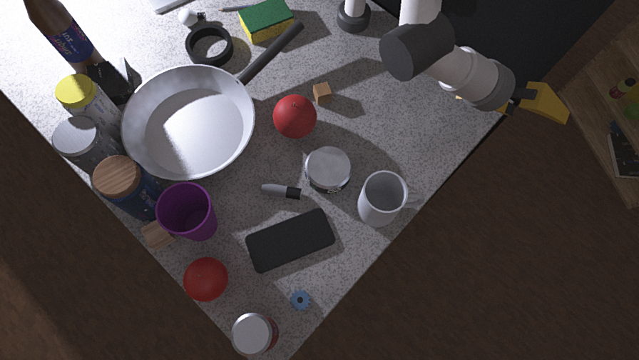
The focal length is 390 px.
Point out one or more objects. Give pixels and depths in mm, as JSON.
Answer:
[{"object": "battery", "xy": [281, 191], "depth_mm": 689}, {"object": "can", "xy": [84, 143], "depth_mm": 614}, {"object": "gear", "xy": [302, 304], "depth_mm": 631}, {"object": "pan", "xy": [194, 116], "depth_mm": 756}]

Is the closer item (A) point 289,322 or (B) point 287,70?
(A) point 289,322

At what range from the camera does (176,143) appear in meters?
0.735

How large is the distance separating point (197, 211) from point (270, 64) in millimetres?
337

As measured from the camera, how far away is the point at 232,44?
2.636 ft

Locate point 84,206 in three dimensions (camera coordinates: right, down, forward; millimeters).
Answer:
(-864, 98, 1438)

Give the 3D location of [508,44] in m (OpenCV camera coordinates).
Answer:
(0.354, -0.253, 0.731)

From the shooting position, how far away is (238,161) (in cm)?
72.9

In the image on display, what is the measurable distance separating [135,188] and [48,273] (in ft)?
3.512

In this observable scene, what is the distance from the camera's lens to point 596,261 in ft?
4.654

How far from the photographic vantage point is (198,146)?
0.734 m

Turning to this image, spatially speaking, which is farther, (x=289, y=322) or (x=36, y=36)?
(x=36, y=36)

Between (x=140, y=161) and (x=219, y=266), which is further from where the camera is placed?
(x=140, y=161)

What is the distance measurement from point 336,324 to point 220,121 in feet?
2.813

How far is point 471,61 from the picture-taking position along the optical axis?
1.460 ft

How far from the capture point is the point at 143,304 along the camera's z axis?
4.335 ft

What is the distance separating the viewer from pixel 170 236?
645mm

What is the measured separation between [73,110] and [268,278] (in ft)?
1.374
